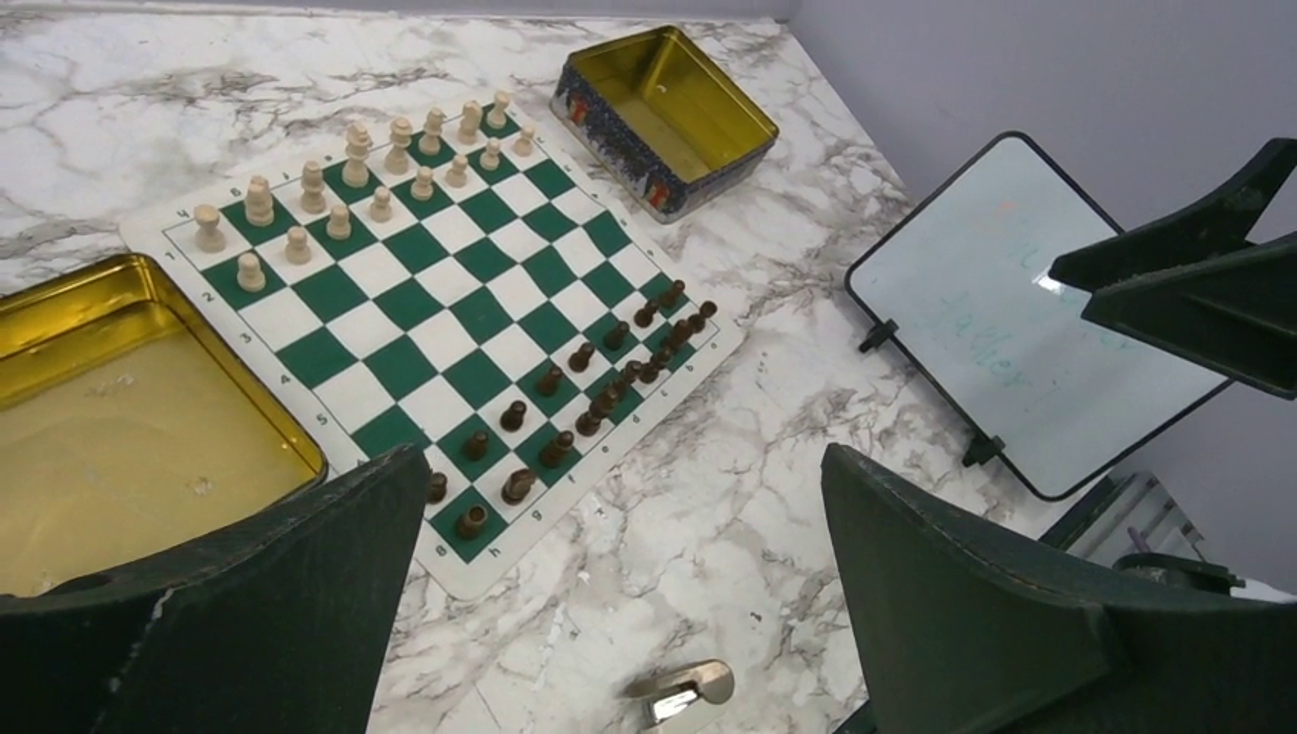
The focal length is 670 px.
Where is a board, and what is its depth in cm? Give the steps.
Location: (1056, 386)
Edge pixels: (928, 199), (1144, 439)
Span in pixels = √((1144 - 928)² + (439 - 199)²) = 323 px
Physical span ≈ 29.2 cm
Depth = focal length × physical span / span in pixels = 670 × 29.2 / 323 = 60.6 cm
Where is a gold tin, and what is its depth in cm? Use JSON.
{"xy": [664, 118], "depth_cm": 71.4}
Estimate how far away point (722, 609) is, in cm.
46.9
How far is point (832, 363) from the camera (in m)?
0.634
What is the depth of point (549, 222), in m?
0.567
